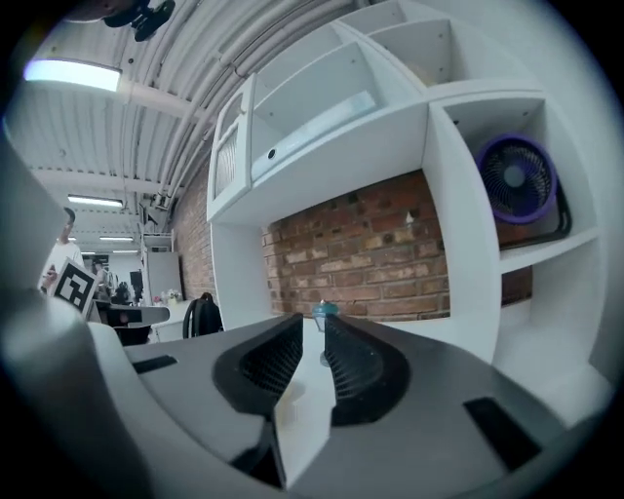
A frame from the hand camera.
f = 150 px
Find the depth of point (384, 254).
Around 477 mm.
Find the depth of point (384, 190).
Around 472 mm.
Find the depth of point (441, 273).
Around 377 mm.
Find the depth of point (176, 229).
Around 2325 mm.
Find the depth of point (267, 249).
Around 786 mm.
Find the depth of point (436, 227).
Around 386 mm.
